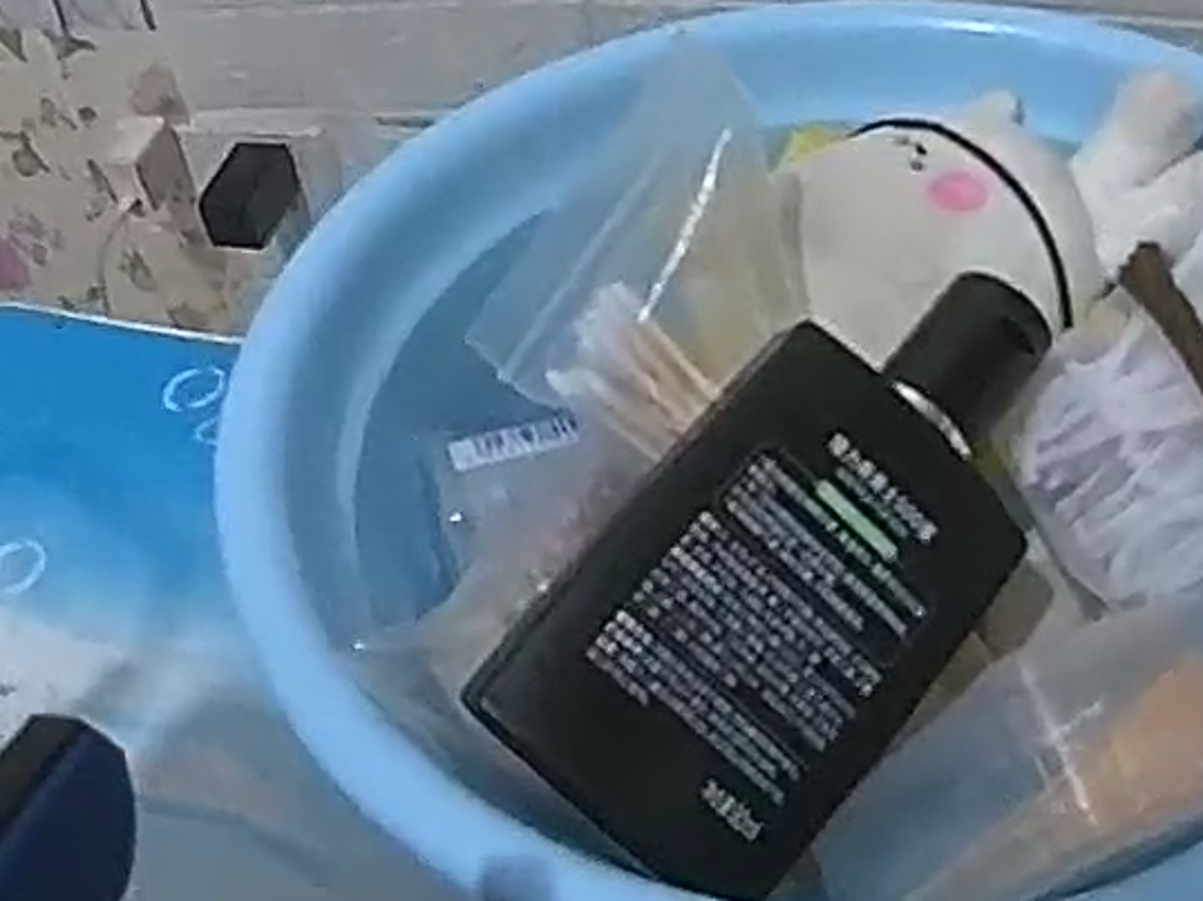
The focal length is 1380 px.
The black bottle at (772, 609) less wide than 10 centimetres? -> yes
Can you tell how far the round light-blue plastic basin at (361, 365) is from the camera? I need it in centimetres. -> 28.6 centimetres
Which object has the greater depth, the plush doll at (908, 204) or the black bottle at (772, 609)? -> the plush doll
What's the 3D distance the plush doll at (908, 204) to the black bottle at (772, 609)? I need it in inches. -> 3.8 inches
